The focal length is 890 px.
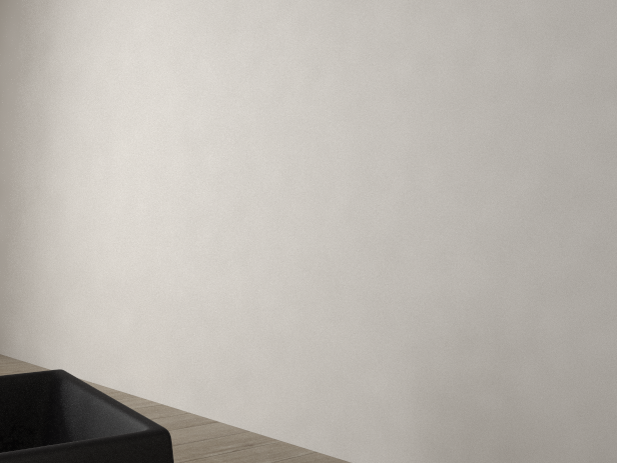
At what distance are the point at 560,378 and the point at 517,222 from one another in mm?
549

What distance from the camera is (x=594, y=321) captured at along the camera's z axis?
9.44ft

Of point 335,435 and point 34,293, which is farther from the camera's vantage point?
point 34,293

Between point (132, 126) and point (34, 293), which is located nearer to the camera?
point (132, 126)

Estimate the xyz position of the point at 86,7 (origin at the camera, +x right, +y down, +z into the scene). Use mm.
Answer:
(-1184, -1189, 4768)

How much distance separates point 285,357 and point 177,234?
883 millimetres

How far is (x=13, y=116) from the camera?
521cm

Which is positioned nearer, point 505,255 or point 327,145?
point 505,255

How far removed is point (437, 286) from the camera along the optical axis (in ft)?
10.7

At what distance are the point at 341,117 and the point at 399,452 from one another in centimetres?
134

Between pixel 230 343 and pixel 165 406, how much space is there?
534 mm

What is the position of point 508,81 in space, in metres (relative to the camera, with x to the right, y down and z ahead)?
(0.70, -0.52, 3.12)

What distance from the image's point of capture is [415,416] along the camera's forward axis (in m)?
3.31

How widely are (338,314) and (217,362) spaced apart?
0.75 m

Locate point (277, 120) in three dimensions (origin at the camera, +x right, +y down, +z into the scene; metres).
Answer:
(-0.14, -0.48, 3.83)

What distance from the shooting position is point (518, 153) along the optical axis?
308 cm

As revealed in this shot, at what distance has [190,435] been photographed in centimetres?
372

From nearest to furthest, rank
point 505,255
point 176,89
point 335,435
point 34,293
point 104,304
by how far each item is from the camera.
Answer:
1. point 505,255
2. point 335,435
3. point 176,89
4. point 104,304
5. point 34,293

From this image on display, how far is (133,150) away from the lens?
447 cm

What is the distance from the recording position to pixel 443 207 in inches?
129

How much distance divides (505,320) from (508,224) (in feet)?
1.10

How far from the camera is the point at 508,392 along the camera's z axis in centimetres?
307

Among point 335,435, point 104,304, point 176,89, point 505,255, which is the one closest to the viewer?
point 505,255
